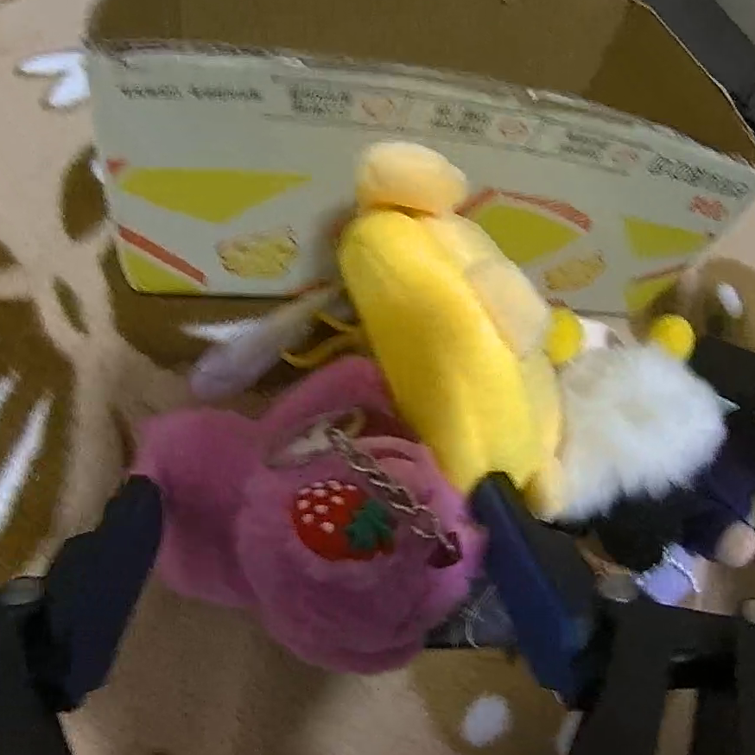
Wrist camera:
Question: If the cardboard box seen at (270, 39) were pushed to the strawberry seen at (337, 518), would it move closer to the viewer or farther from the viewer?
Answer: closer

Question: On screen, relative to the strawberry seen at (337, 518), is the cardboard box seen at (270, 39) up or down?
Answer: up

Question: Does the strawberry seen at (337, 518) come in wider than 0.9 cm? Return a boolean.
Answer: true

